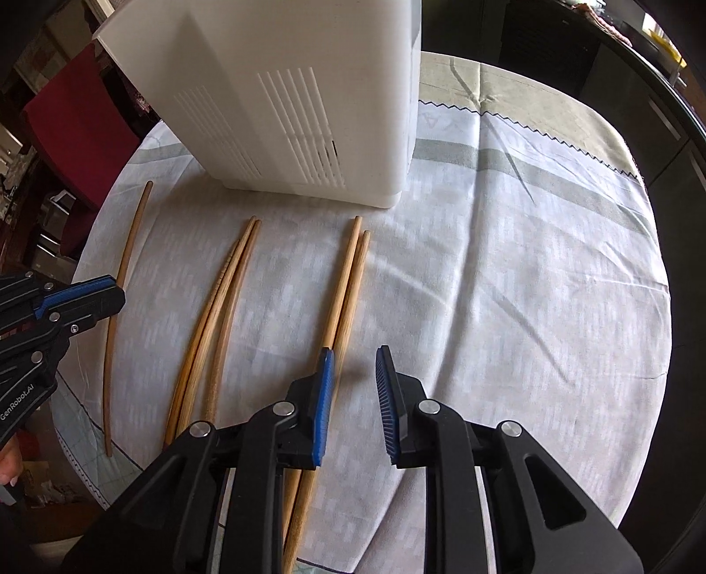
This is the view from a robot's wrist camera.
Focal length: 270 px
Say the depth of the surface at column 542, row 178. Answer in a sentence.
The camera sees the surface at column 542, row 178 at a depth of 15.0 cm.

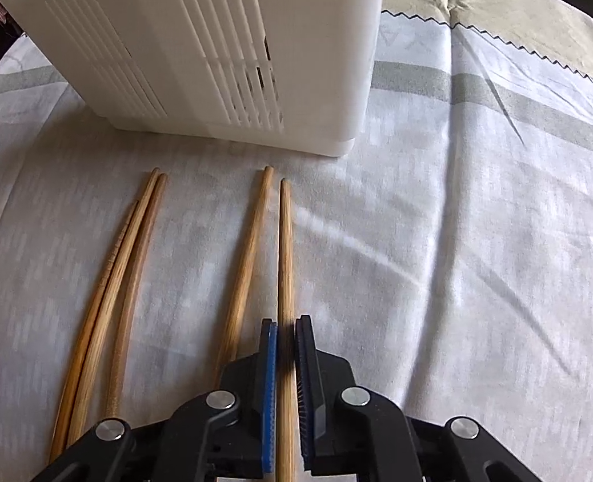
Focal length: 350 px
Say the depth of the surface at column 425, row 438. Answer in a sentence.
The camera sees the surface at column 425, row 438 at a depth of 7.3 cm.

